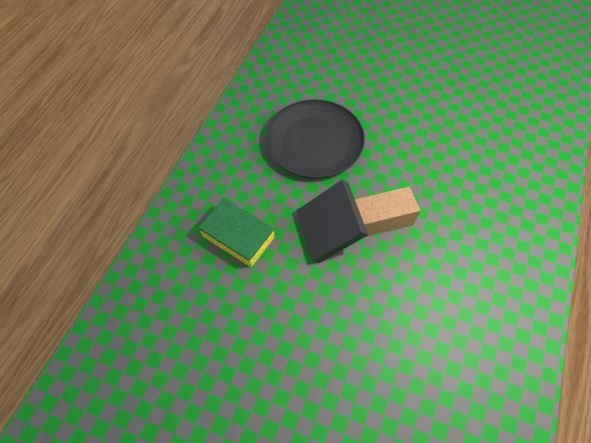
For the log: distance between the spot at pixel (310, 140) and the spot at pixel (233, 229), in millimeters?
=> 214 mm
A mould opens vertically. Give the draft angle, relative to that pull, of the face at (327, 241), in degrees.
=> 50°
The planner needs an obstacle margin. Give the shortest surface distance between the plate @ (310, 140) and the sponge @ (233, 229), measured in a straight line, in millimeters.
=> 99 mm
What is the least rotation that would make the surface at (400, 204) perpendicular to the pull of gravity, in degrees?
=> 0°
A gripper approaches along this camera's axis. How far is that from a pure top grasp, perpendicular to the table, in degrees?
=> 28°
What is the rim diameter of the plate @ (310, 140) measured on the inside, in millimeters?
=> 157 mm
